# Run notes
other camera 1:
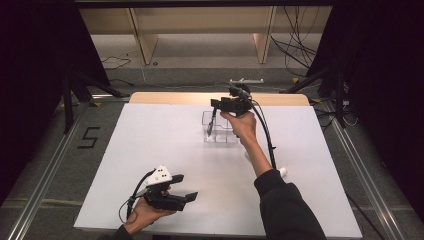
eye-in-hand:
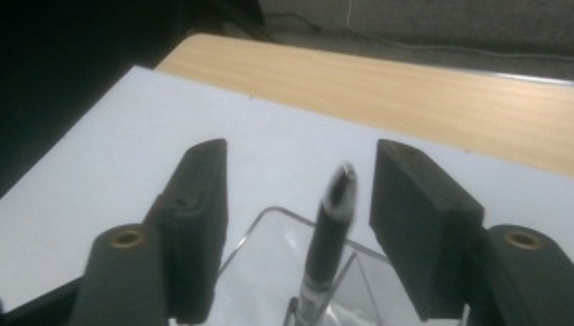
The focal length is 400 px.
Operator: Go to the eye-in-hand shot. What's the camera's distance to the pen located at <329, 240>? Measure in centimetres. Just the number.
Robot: 13.3
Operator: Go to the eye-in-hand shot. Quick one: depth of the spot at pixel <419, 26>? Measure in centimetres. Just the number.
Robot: 153.2
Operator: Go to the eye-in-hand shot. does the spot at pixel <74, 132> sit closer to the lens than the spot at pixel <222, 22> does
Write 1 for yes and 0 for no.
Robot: 1
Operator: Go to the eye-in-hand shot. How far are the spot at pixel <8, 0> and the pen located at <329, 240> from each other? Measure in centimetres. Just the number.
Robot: 106.0
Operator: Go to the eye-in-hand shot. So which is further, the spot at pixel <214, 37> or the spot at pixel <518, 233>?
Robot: spot at pixel <214, 37>
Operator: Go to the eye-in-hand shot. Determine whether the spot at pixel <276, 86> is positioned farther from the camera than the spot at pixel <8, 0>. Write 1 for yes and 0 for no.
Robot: 0
